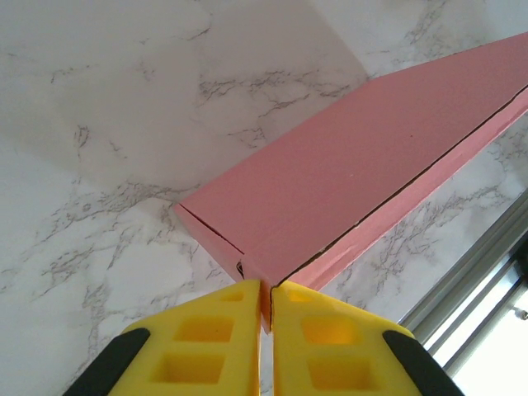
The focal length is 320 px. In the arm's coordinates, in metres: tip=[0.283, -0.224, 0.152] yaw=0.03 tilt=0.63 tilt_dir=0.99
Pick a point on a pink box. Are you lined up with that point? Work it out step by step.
Pink box: pixel (294, 214)
Where the gripper would land if it went straight down: (189, 236)
Offset right in the image ≈ 0.018 m
Offset up in the image ≈ 0.023 m
Image right, in the arm's axes = (cos(yaw), sin(yaw)) = (cos(0.03), sin(0.03)) = (1.000, 0.030)
Image up, in the arm's axes = (-sin(yaw), cos(yaw)) = (-0.030, 1.000)
Move = offset right × image right + offset up × image up = 0.018 × (1.000, 0.030) + 0.023 × (-0.030, 1.000) = (0.017, 0.024) m
New position = tip + move = (0.283, -0.224) + (0.017, 0.024) = (0.300, -0.200) m
Length of the move = √(0.017² + 0.024²) = 0.029 m
Lined up (within 0.02 m)? 0.029 ≥ 0.02, so no
